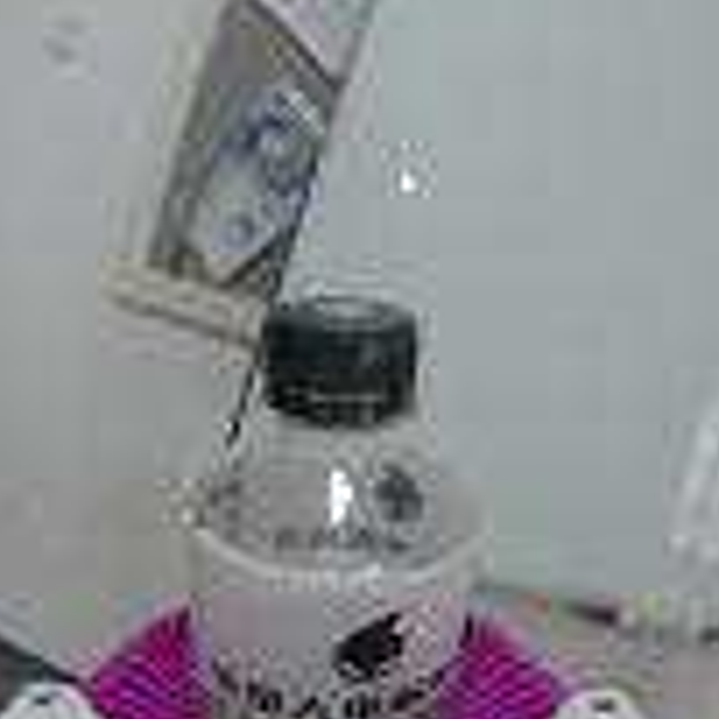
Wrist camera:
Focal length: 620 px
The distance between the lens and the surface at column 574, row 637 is 98.5 centimetres.
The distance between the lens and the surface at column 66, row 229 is 102.3 centimetres.
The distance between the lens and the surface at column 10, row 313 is 105.2 centimetres.
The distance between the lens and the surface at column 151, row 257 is 100.4 centimetres.
